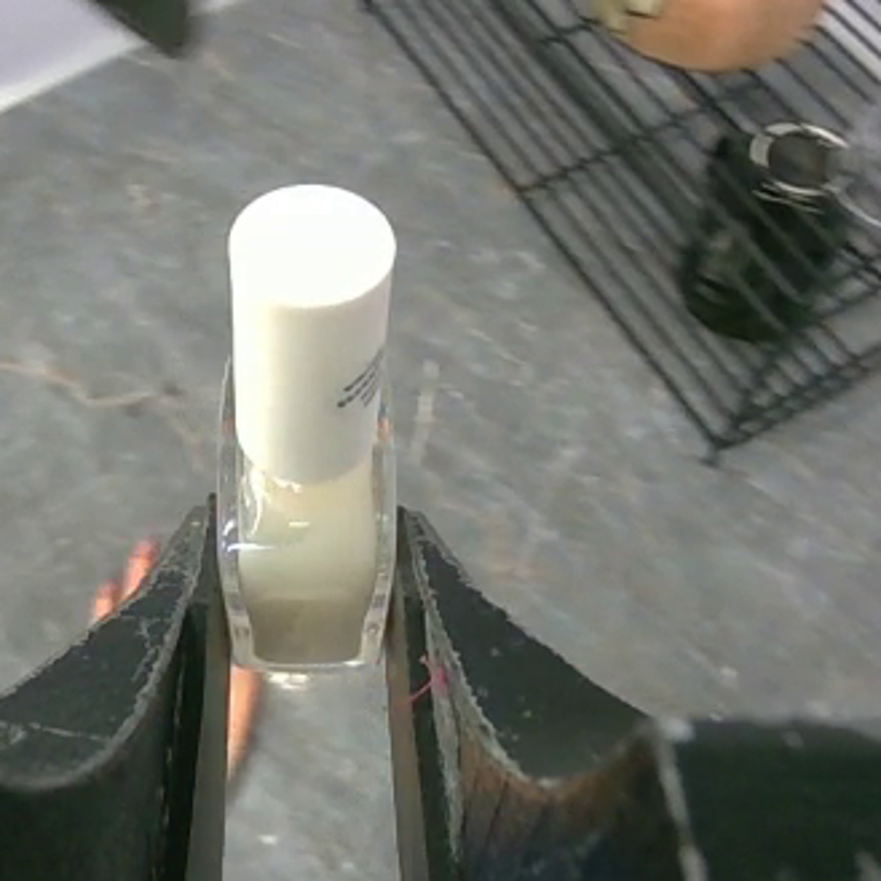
What is the real-world size of the white cap at its longest? No need to be exact. about 3 cm
Depth reading at the white cap? No need to be exact. about 10 cm
